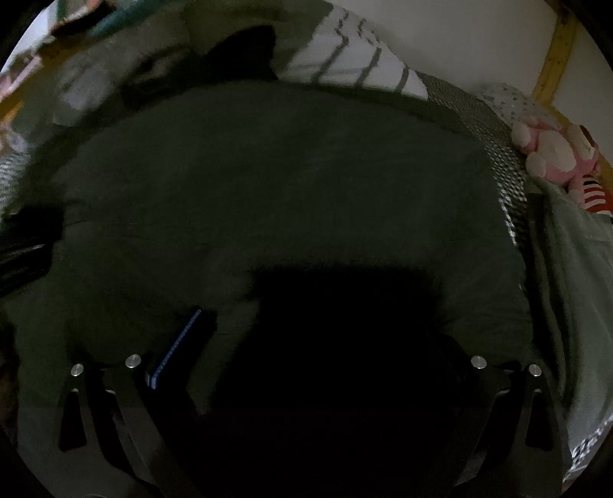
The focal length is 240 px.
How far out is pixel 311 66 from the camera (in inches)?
8.88

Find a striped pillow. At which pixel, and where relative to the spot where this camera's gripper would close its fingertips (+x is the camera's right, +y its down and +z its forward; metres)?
(356, 65), offset (0.066, -0.273, 0.100)

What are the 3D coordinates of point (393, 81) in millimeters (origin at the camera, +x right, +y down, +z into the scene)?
(118, -222, 237)

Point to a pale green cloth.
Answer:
(574, 276)

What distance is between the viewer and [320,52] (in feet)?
0.728

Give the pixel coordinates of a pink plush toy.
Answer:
(559, 153)

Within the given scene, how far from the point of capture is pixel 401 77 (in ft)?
0.777

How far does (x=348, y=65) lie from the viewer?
229 mm

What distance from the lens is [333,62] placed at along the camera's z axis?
227 millimetres

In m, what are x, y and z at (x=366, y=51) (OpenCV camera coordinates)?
(0.085, -0.269, 0.228)

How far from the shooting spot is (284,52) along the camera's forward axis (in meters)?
0.217

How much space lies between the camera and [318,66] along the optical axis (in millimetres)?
227

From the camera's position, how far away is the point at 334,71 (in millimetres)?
230
